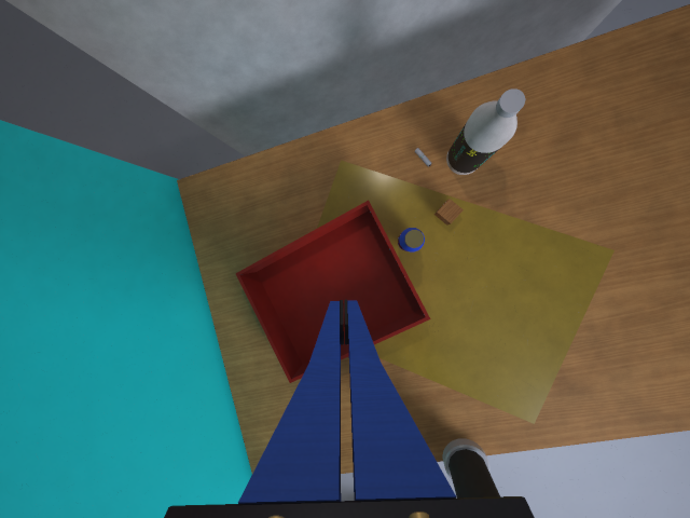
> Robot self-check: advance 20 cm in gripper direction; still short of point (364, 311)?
yes
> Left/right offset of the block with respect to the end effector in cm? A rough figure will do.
Should be 21 cm to the right.
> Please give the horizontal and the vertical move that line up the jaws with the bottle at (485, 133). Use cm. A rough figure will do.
Roughly 21 cm to the right and 8 cm up.
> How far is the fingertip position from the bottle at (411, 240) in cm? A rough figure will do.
It's 31 cm.
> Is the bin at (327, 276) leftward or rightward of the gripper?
Confirmed: left.
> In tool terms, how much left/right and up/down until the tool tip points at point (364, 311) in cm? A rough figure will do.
The offset is 5 cm to the right and 28 cm down.
